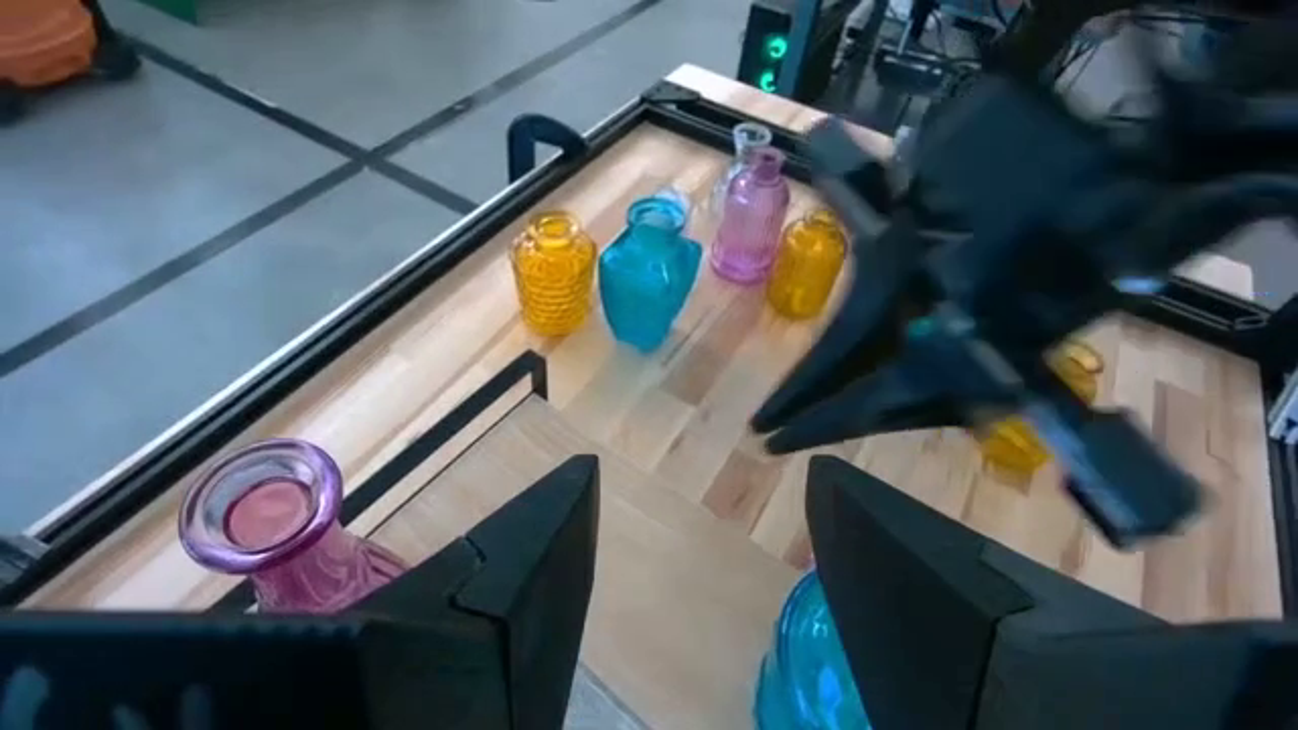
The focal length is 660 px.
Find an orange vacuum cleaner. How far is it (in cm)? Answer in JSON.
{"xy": [61, 43], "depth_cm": 221.2}
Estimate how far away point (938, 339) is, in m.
0.209
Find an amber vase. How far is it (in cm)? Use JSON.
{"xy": [552, 254], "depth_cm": 52.7}
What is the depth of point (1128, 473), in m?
0.174
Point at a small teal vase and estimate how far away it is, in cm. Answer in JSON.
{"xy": [652, 260], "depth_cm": 51.4}
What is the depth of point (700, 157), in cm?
80.8
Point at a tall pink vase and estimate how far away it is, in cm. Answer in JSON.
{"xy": [745, 244], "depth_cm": 63.2}
